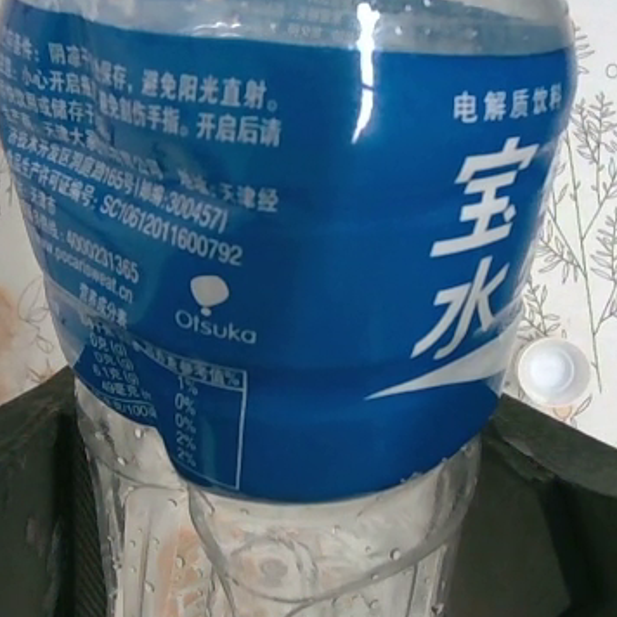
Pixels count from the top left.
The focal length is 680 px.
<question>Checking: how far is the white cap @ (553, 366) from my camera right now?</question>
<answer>309 mm.</answer>
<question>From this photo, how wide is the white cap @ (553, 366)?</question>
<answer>32 mm.</answer>
